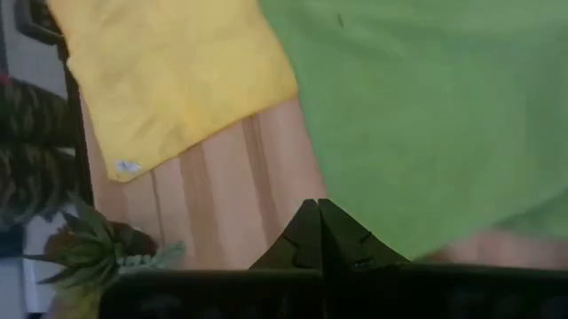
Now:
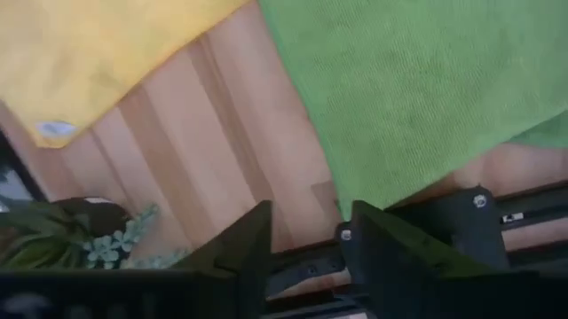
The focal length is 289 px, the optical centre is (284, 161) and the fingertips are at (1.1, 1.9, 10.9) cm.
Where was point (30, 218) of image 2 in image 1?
[94, 221]
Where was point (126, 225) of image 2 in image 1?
[156, 251]
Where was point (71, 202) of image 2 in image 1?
[118, 224]
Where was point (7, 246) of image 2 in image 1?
[70, 239]
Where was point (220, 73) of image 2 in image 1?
[262, 142]
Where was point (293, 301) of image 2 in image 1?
out of view
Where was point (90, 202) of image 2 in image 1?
[132, 228]
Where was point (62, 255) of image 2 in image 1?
[101, 261]
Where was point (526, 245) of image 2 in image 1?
out of view
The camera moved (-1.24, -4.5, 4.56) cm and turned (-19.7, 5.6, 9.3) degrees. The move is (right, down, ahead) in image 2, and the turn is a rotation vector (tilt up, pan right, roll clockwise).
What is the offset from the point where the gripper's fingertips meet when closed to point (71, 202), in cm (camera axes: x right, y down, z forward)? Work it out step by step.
In image 1: (118, 224)
Lens distortion: small
Without the rotation = (118, 224) rotated by (19.7, -5.6, -9.3) degrees = (89, 154)
Parallax in y = 154 − 202 = -48 px
Pixels from centre = 154 − 161 = -7 px
Depth = (focal length × move down − pixels from centre × move ahead) / parallax = (289 × (-4.5) − (-7) × 4.56) / (-48) = (-1300.5 − (-31.92)) / (-48) = -1268.58 / (-48) = 26.4 cm
Right of the camera ≈ -19.7 cm
Down from the camera ≈ 3.8 cm
From the fingertips = (right, down, depth) − fingertips = (-19.7, 3.8, 26.4) − (1.1, 1.9, 10.9) = (-20.8, 1.9, 15.5) cm
Is that point where the fingertips would close? no
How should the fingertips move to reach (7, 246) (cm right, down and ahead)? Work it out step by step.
In image 1: (70, 239)
Lens distortion: small
Without the rotation = (70, 239) rotated by (19.7, -5.6, -9.3) degrees = (44, 177)
Parallax in y = 177 − 246 = -69 px
Pixels from centre = 177 − 161 = 16 px
Depth = (focal length × move down − pixels from centre × move ahead) / parallax = (289 × (-4.5) − 16 × 4.56) / (-69) = (-1300.5 − 72.96) / (-69) = -1373.46 / (-69) = 19.9 cm
Right of the camera ≈ -19.3 cm
Down from the camera ≈ 5.9 cm
From the fingertips = (right, down, depth) − fingertips = (-19.3, 5.9, 19.9) − (1.1, 1.9, 10.9) = (-20.4, 4.0, 9.0) cm
Is that point where the fingertips would close? no
